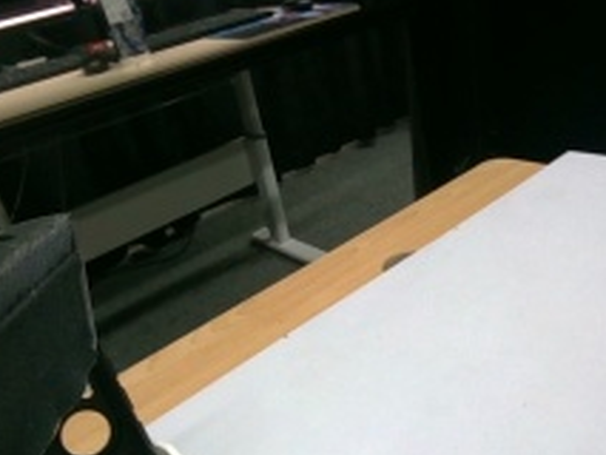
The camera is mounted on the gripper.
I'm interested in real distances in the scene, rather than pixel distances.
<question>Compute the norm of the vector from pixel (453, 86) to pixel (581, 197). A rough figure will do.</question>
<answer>1.0 m</answer>
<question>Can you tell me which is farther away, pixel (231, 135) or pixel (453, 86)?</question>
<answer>pixel (231, 135)</answer>
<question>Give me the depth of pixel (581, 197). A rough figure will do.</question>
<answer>0.6 m</answer>
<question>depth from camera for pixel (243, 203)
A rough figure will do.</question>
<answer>2.4 m</answer>
